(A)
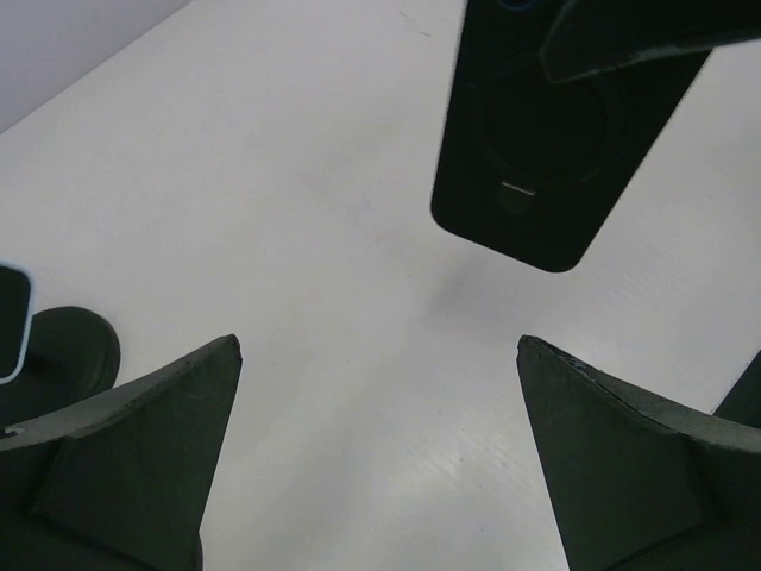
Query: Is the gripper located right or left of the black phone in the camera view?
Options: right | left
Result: right
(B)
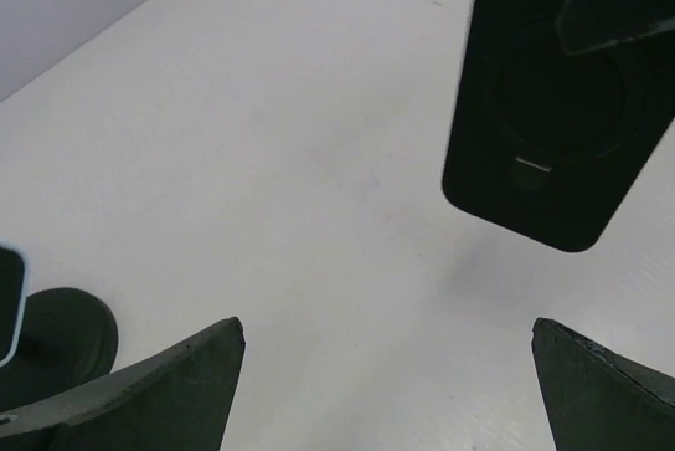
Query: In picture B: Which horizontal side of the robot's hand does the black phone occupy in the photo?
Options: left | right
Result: left
